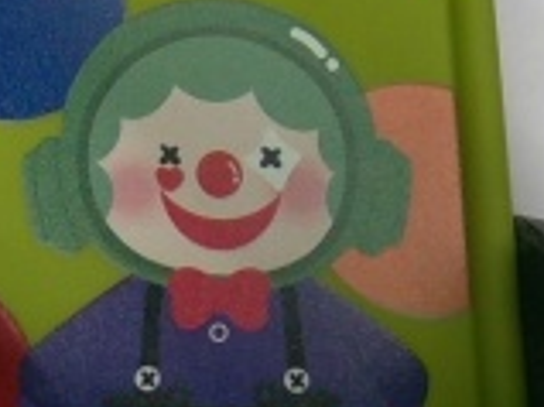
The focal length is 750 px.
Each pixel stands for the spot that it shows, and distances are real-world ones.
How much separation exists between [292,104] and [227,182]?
1.2 cm

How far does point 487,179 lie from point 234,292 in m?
0.031

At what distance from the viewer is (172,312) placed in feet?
0.265

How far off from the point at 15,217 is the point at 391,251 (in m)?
0.042

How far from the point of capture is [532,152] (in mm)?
147

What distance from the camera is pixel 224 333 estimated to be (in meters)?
0.081

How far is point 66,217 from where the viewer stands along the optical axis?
0.081 meters

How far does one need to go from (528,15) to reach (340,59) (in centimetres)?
7.9

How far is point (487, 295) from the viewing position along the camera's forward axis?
86mm

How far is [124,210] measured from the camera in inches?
3.21

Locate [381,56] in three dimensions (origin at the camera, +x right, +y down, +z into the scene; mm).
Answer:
(12, -17, 89)

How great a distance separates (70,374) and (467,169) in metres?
0.049

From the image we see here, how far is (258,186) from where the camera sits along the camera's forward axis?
84 millimetres

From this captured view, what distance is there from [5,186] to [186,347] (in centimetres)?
2.7

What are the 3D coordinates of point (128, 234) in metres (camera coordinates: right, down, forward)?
(-0.016, 0.003, 0.081)

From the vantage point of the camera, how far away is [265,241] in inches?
3.29

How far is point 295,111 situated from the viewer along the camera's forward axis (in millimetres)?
86

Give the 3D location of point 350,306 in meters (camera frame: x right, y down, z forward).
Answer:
(0.008, 0.011, 0.084)
